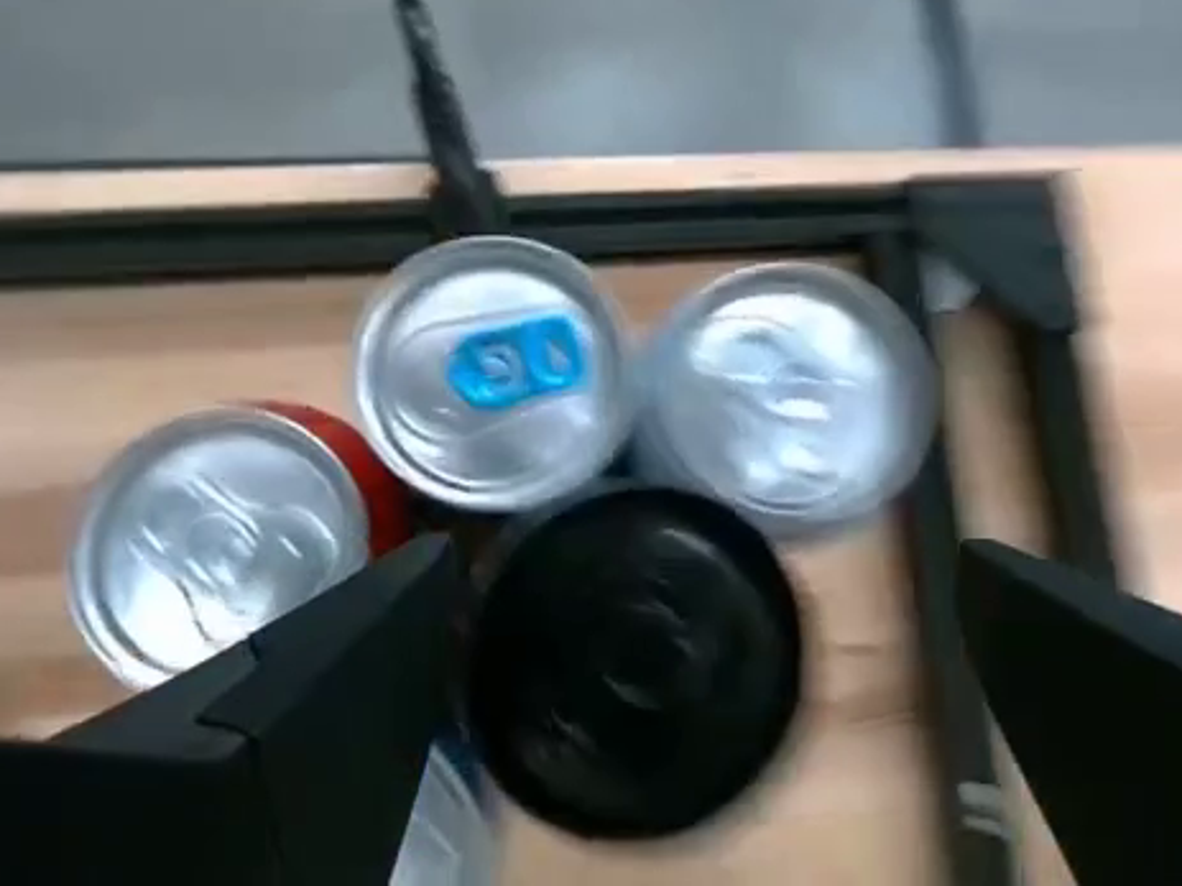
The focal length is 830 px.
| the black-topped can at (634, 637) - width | 5.3 cm |
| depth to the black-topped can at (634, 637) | 12.8 cm |
